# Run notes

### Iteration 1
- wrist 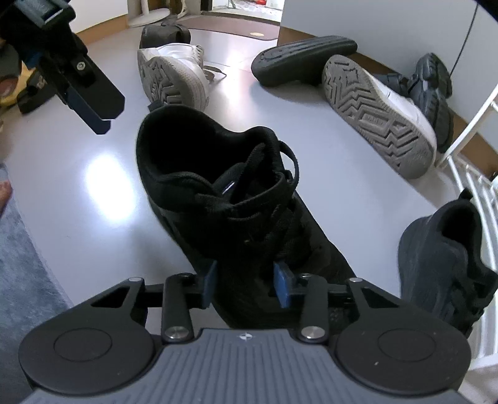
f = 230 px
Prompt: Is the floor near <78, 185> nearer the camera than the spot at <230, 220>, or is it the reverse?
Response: spot at <230, 220>

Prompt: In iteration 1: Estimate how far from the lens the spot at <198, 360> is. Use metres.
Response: 0.046


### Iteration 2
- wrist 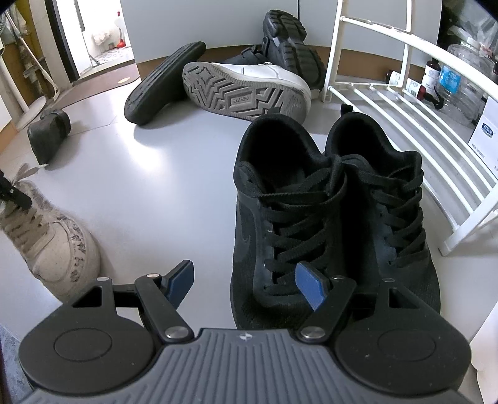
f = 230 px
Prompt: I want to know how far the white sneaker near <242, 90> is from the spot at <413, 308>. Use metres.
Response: 0.418


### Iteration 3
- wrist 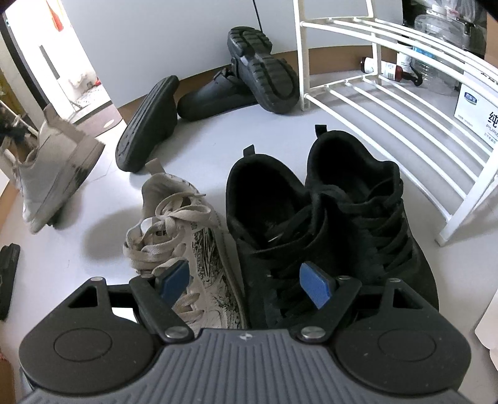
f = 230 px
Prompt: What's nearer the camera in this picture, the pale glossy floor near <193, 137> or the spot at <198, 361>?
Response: spot at <198, 361>


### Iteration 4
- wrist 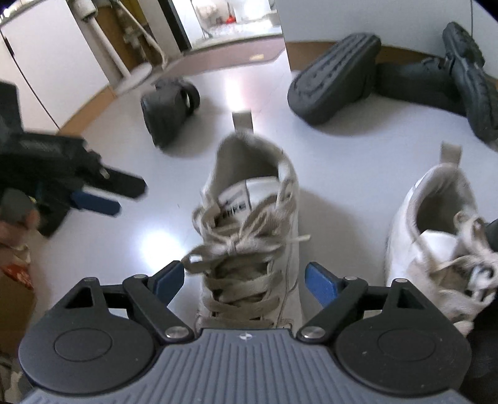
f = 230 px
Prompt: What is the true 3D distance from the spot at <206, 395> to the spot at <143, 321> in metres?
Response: 0.040

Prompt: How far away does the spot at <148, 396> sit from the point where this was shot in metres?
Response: 0.032


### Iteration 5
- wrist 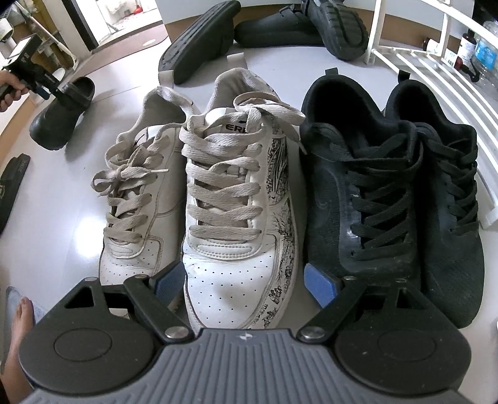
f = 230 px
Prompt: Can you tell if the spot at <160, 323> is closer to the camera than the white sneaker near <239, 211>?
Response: Yes.

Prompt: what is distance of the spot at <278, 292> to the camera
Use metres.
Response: 0.180

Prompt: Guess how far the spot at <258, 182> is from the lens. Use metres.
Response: 0.186


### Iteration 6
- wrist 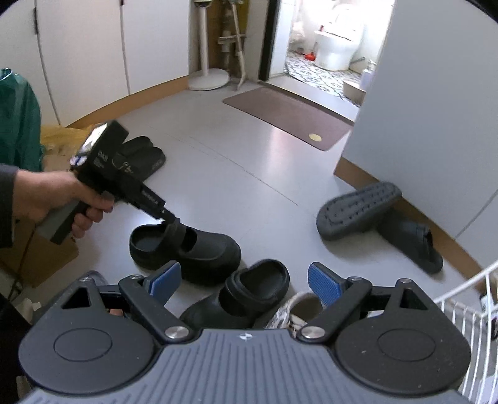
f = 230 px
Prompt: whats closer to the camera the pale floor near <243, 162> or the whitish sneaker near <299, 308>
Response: whitish sneaker

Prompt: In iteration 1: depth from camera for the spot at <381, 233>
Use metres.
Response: 0.264

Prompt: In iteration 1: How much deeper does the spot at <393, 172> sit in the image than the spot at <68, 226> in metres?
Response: 0.111

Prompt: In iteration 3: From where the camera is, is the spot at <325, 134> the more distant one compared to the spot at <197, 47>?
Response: No.

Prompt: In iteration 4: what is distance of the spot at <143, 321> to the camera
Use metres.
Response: 0.065

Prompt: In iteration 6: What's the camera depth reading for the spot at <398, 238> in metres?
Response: 0.574

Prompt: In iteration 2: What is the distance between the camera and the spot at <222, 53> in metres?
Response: 0.542

